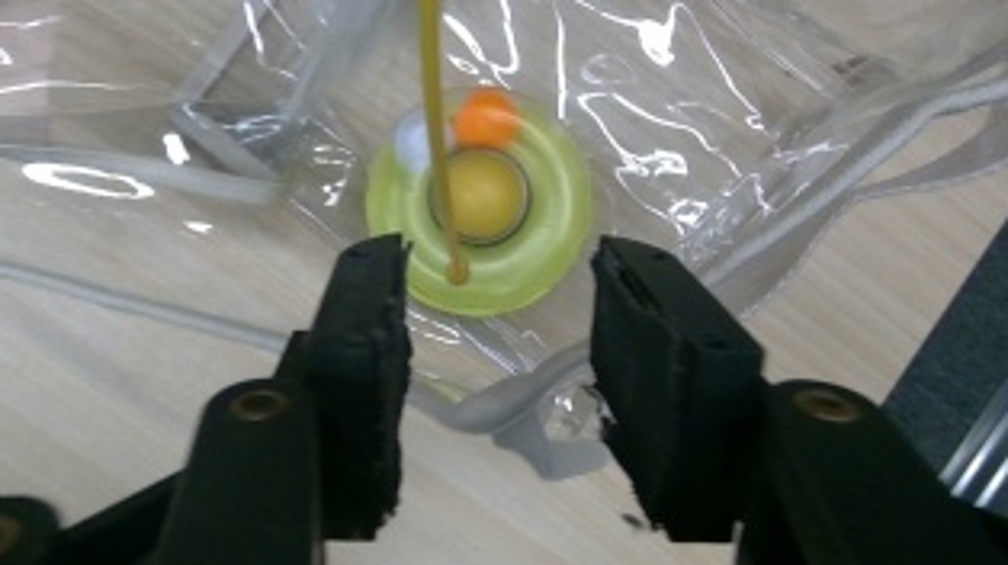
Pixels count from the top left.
Please report the distance between the lens and the orange ball @ 489,113. Tell me briefly. -> That's 25.7cm.
Tell me the distance between the bag @ 136,91 and the orange ball @ 489,113. Tell me briefly. -> Roughly 15.8cm.
Not the length, the width: how wide is the orange ball @ 489,113? Tell me briefly. -> The orange ball @ 489,113: about 2.2cm.
